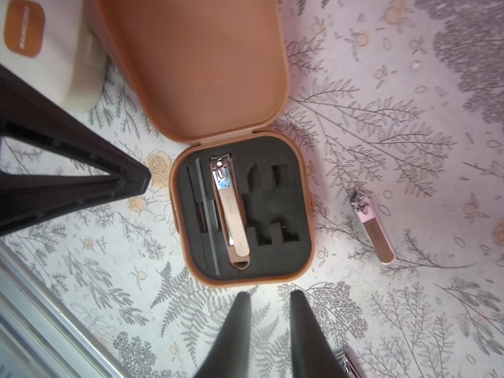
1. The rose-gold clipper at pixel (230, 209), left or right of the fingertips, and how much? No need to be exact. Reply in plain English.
Roughly 3 centimetres left.
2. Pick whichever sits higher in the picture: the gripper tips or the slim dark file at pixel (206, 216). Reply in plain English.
The slim dark file at pixel (206, 216) is higher in the picture.
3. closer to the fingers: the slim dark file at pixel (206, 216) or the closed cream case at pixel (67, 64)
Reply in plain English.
the slim dark file
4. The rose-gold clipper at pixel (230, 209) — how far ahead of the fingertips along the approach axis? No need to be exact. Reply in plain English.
Estimated 8 centimetres.
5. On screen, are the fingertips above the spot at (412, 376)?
Yes.
